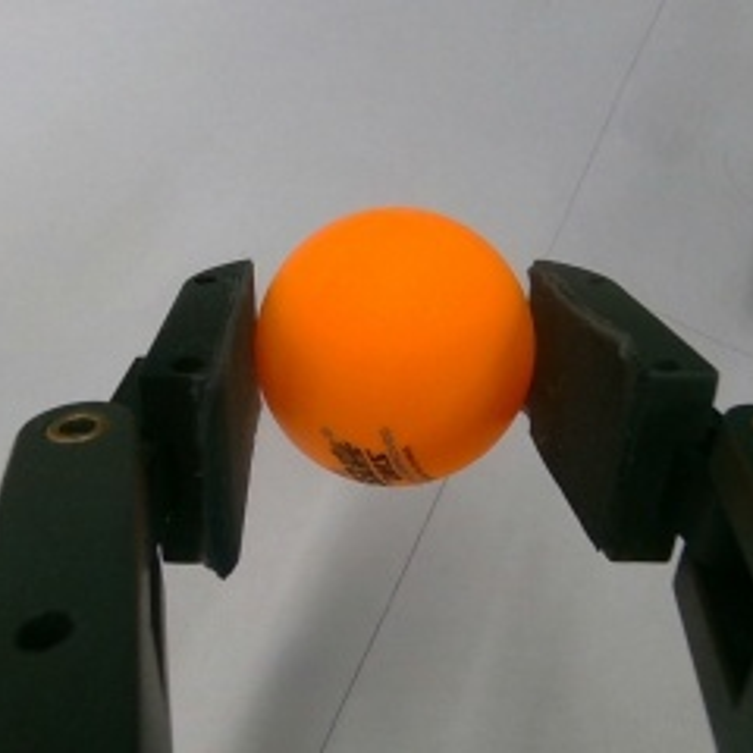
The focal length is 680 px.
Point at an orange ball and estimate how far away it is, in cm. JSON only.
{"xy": [393, 346], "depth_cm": 7.7}
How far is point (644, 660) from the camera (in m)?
0.161
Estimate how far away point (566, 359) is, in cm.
8.7
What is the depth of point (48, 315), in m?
0.191
